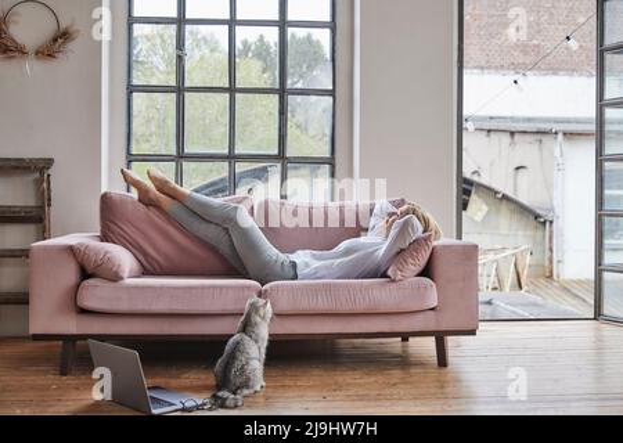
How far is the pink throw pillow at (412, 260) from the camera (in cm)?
336.3
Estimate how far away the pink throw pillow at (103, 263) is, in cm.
329.1
